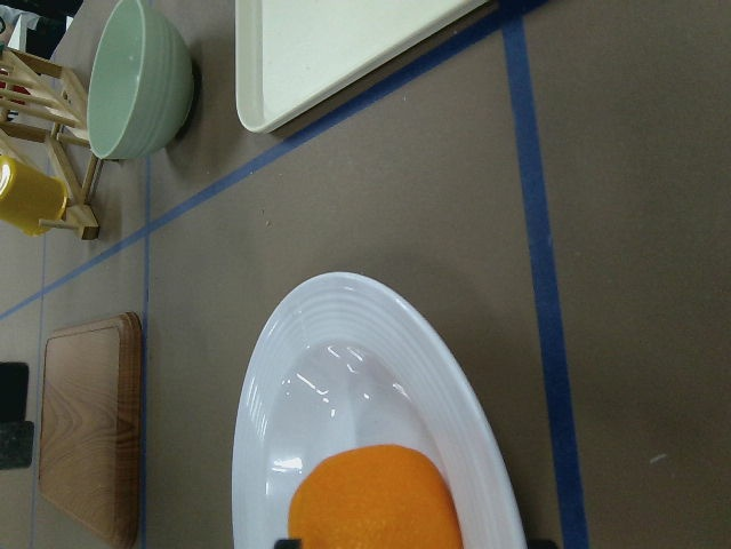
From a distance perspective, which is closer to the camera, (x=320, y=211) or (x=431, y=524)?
(x=431, y=524)

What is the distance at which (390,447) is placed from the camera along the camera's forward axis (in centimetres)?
20.3

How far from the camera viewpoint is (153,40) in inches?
15.58

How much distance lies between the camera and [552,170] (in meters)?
0.207

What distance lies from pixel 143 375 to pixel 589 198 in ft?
1.400

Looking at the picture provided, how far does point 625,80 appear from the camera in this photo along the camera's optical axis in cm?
18.9

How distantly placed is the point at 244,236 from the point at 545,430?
0.813 feet

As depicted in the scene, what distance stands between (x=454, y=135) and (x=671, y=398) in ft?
0.460

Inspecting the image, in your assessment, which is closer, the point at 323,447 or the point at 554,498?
the point at 554,498

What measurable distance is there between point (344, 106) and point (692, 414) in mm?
228

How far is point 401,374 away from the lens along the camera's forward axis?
7.95 inches

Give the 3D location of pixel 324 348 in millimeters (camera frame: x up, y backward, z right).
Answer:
(-36, -252, -20)

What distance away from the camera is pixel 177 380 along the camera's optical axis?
433mm

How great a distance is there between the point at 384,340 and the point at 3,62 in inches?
29.61

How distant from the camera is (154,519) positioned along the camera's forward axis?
444 mm

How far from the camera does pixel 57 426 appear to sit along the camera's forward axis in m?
0.627

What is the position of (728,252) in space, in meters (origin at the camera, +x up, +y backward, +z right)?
(0.006, -0.162, 0.112)

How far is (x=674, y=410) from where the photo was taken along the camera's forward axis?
0.553 feet

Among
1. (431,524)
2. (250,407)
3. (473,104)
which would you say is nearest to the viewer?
(431,524)

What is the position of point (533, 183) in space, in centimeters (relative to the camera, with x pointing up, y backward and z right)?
(3.6, -21.2, 6.8)

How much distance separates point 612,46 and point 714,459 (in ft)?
0.475

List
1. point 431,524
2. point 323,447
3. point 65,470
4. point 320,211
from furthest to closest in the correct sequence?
point 65,470, point 320,211, point 323,447, point 431,524

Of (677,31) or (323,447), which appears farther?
(323,447)
